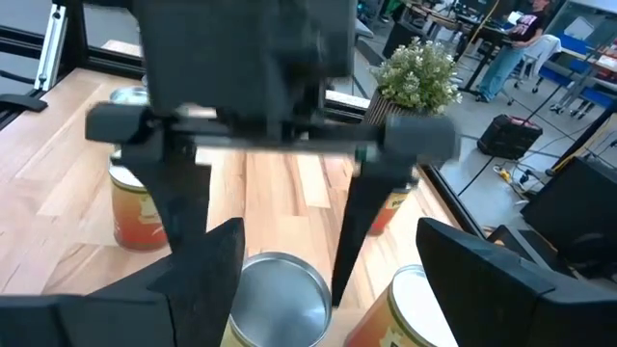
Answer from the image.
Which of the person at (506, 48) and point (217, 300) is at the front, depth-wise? The nearer one is point (217, 300).
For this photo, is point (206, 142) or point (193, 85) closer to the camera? Point (193, 85), it seems.
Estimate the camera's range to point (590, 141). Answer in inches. 107.3 inches from the camera.
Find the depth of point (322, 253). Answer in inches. Maybe 16.4 inches.
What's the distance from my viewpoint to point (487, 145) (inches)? 125.4 inches.
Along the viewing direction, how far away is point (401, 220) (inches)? It's roughly 20.7 inches from the lens.
